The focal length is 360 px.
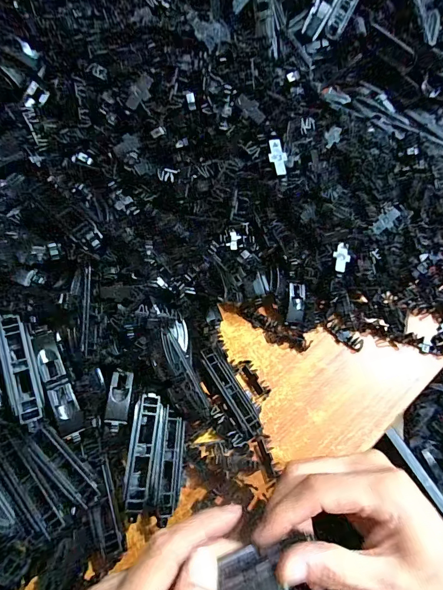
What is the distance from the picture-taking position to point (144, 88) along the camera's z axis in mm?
262

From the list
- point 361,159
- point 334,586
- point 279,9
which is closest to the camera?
point 334,586

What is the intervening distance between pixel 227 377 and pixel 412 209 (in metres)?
0.234

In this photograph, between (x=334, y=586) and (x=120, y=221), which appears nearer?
(x=334, y=586)

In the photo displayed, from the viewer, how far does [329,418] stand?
0.283m

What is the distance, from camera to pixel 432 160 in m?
0.367

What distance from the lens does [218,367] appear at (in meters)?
0.287

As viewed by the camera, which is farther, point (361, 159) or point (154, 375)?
point (361, 159)

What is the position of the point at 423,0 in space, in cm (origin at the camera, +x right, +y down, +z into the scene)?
(22.3, -32.5, 39.5)

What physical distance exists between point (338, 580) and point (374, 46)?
0.519 metres

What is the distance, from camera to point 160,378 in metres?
0.258

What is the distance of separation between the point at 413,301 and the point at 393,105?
0.250 metres

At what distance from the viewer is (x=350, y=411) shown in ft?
0.935

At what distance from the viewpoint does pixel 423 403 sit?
784 millimetres

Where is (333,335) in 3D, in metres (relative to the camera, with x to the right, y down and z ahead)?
(0.098, 0.035, 0.314)

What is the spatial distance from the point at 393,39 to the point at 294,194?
28.9cm

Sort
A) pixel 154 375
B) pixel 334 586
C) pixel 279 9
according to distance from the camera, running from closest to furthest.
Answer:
pixel 334 586, pixel 154 375, pixel 279 9

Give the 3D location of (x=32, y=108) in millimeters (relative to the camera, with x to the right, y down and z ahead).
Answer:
(-161, -159, 304)

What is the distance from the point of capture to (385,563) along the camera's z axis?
173 millimetres

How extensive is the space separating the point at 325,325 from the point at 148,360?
157 mm

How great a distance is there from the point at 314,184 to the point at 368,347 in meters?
0.145

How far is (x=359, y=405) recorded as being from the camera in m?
0.287
